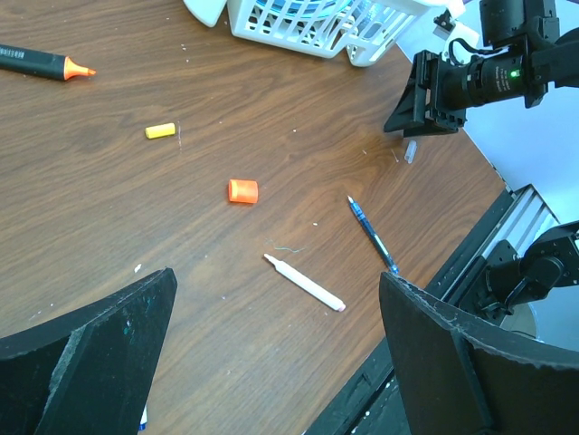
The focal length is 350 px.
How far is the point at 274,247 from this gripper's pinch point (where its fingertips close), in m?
0.263

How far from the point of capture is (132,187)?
0.364 meters

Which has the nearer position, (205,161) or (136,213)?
(136,213)

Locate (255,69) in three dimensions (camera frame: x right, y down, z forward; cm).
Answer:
(-5.7, -21.7, 50.6)

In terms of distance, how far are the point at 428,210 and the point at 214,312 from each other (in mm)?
373

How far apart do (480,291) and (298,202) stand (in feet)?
1.024

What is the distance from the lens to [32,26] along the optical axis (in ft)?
1.250

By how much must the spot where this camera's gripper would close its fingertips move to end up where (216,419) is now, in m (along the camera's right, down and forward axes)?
(-0.063, 0.156, 0.170)

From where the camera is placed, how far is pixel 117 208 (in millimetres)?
349

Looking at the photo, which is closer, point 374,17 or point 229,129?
point 229,129

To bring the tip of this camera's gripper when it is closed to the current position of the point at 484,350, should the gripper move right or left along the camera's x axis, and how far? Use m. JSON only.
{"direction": "right", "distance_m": 0.047}

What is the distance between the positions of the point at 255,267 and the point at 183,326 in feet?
0.319

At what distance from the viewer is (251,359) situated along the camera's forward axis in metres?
0.352

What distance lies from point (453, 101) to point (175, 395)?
0.484 meters

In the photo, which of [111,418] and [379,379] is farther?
[379,379]

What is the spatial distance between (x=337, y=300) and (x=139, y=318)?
32.2 cm

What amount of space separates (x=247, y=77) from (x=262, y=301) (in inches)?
12.19

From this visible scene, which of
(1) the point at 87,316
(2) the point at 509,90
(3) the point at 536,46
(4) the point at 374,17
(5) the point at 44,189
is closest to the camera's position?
(1) the point at 87,316

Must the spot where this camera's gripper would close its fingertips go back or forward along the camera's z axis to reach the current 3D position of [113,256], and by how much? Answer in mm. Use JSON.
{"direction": "forward", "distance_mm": 183}

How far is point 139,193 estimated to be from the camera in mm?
365

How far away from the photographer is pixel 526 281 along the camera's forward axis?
464 millimetres

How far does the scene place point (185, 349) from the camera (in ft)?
1.078

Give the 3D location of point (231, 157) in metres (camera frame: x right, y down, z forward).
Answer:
(-0.078, -0.077, 0.431)

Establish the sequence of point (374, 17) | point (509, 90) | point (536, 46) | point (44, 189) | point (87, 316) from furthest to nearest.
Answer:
point (374, 17)
point (509, 90)
point (536, 46)
point (44, 189)
point (87, 316)

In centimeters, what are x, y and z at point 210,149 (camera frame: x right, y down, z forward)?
(-10.2, -8.4, 42.2)

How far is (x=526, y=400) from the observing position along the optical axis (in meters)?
0.056

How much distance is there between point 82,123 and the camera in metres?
0.365
